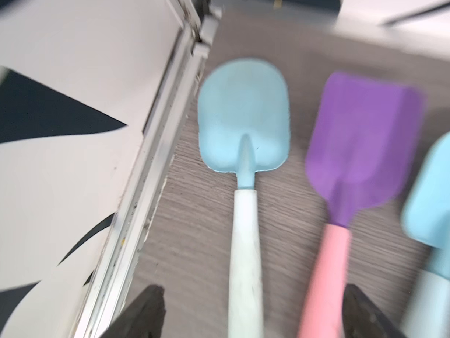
The off-center distance of the pink handle from the gripper centerline is 46 mm to the right.
Distance from the claw tips to the purple shovel at 371,113 is estimated at 150 mm.
In gripper coordinates, the offset from the fingertips to the blue shovel at 243,99 is 2 mm to the left, 41 mm up and 133 mm forward.
